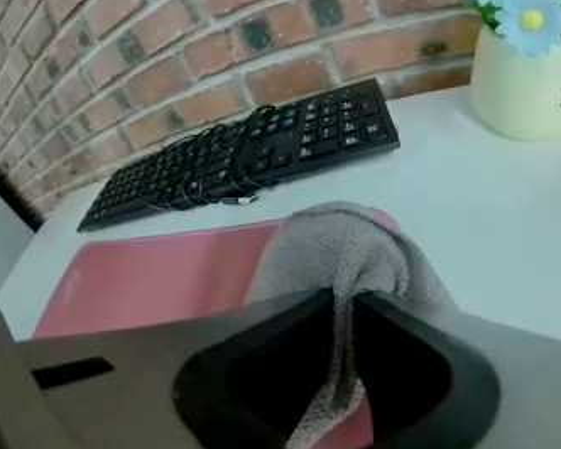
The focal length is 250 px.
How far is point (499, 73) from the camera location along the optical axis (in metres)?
0.115

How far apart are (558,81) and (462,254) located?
13.5cm

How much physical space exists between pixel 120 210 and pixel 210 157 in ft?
0.453

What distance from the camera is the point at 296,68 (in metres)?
0.263

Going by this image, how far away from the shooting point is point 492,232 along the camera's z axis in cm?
11.3

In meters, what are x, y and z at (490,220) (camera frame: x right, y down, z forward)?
(0.119, 0.004, 0.117)

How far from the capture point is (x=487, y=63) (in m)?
0.122

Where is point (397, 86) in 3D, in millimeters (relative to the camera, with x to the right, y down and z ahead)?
(134, -160, 247)

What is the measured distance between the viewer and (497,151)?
0.450 feet

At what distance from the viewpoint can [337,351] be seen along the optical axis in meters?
0.113

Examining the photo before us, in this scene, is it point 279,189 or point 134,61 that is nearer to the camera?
point 279,189

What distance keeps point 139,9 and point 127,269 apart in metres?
0.297

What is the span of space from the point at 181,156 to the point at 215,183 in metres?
0.110

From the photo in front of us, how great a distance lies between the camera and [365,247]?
11.0 centimetres

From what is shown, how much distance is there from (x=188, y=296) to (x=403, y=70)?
1.011 ft

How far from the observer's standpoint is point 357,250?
0.111m

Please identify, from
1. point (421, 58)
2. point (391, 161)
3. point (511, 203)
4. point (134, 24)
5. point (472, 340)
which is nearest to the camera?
point (472, 340)

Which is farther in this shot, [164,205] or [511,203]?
[164,205]

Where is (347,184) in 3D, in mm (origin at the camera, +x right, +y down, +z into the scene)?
(50, -29, 189)

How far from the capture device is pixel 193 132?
37.2 cm

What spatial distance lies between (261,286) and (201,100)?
0.289m

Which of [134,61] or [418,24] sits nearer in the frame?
[418,24]

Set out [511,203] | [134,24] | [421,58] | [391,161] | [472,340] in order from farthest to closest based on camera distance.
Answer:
[134,24] → [421,58] → [391,161] → [511,203] → [472,340]
